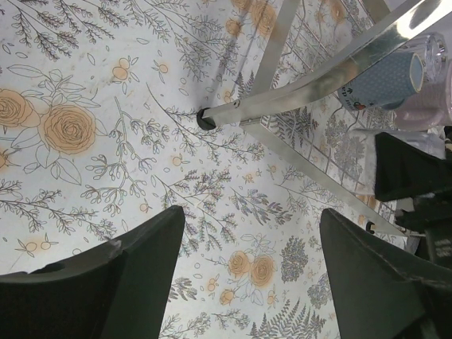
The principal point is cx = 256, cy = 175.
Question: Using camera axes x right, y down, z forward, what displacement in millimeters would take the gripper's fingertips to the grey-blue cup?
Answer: (164, -129, 205)

